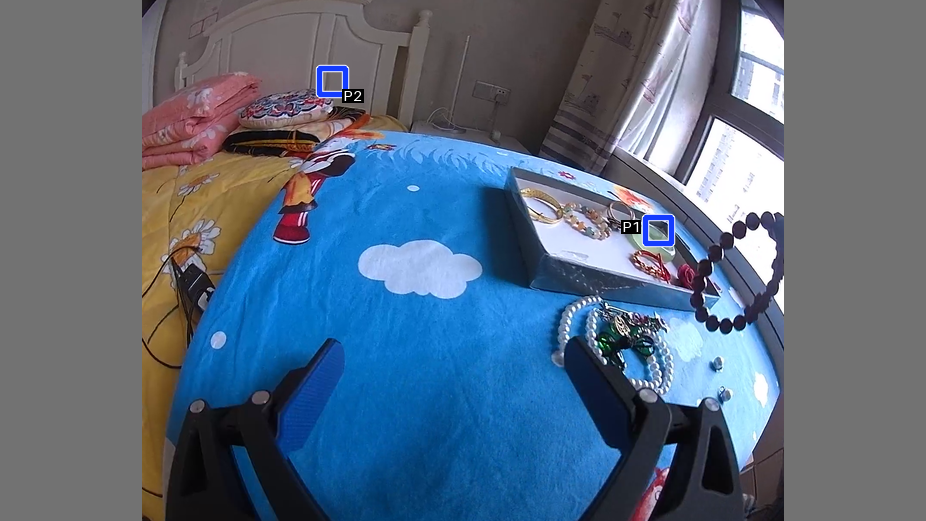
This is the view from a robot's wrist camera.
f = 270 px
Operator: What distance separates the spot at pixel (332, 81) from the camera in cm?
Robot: 90.9
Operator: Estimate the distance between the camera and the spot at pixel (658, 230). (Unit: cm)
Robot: 32.7
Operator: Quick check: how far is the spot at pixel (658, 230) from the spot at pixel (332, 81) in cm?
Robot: 132.0
